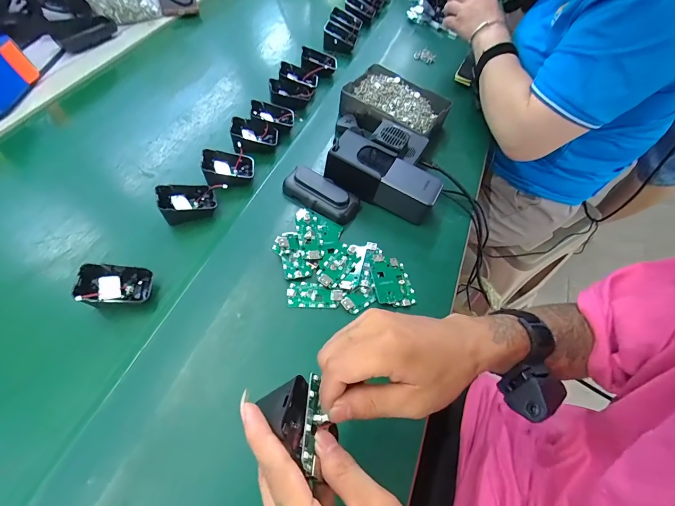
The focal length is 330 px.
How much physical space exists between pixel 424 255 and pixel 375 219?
0.08 m

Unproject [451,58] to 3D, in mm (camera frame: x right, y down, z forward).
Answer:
(238, -408, 699)

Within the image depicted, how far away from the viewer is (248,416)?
0.662 feet

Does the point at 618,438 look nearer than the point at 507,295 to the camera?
Yes

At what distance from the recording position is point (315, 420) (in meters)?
0.23

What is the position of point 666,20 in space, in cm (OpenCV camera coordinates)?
(38.1, -26.8, 38.6)

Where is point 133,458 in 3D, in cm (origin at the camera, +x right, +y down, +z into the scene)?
(-18.3, 18.5, 29.9)

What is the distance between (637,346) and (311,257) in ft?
1.08

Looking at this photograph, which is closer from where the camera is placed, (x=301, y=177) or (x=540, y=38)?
(x=301, y=177)

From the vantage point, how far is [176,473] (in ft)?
0.98

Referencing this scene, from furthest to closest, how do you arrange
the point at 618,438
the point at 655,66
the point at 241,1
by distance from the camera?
the point at 241,1 > the point at 655,66 > the point at 618,438

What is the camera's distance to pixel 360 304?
39.6 cm

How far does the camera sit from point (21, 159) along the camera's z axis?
583 mm

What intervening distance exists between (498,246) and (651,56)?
0.43 meters

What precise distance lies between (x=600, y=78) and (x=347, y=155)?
343 mm

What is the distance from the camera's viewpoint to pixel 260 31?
99.1 centimetres

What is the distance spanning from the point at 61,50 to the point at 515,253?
1.01m

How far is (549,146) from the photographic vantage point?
0.51 m

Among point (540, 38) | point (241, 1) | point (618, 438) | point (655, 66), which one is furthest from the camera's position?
point (241, 1)

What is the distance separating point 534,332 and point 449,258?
16.3cm

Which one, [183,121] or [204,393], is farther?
[183,121]

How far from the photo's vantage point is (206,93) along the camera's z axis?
602mm

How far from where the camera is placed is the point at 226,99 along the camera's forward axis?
0.60 meters
